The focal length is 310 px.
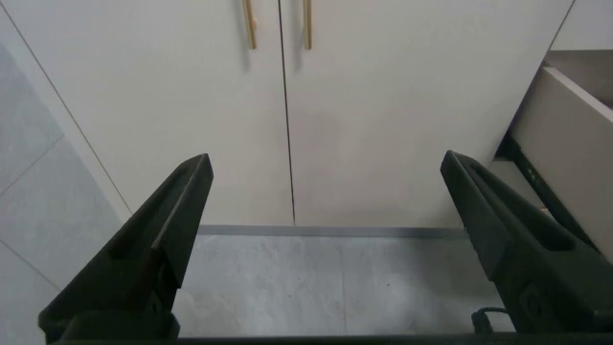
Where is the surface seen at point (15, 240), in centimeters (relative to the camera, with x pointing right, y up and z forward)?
(-48.7, -10.6, 51.5)

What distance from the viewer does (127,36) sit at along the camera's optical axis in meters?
0.470

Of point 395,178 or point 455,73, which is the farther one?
point 395,178

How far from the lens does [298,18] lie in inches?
17.70

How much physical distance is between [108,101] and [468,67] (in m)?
0.615

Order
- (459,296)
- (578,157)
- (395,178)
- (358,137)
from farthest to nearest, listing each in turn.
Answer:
(459,296) > (395,178) > (358,137) > (578,157)

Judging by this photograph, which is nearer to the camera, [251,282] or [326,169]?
[326,169]

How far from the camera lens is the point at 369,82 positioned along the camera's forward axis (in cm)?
51.7

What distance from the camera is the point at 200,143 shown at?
2.005ft

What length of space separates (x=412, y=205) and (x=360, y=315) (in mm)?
287

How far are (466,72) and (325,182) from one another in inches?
13.28

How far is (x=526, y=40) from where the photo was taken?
0.462 meters

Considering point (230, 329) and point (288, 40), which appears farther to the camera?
point (230, 329)

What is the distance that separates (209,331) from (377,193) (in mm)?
497

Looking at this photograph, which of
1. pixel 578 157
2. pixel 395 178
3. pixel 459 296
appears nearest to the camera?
pixel 578 157

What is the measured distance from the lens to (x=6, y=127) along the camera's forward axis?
492 millimetres

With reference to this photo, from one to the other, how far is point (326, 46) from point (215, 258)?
0.638 meters

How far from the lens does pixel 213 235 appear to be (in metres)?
0.918

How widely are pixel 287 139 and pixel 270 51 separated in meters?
0.172

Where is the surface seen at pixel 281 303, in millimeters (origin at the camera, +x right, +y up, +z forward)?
(-60, -309, 761)

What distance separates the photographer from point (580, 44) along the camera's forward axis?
464 mm

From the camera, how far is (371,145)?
0.608 metres

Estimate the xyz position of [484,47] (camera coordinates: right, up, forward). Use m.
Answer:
(0.274, 0.199, 0.471)
